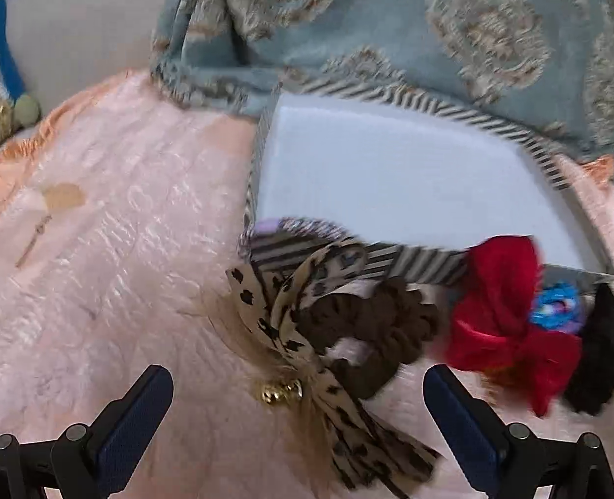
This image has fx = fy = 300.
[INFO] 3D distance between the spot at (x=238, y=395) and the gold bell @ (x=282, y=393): 2 cm
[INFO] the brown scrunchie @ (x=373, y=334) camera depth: 14 cm
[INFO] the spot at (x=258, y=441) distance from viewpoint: 11 cm
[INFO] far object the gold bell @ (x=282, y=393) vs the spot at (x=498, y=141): the spot at (x=498, y=141)
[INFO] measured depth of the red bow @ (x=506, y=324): 13 cm
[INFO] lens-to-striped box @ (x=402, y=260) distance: 16 cm
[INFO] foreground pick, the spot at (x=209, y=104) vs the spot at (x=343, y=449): the spot at (x=343, y=449)
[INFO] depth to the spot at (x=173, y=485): 9 cm
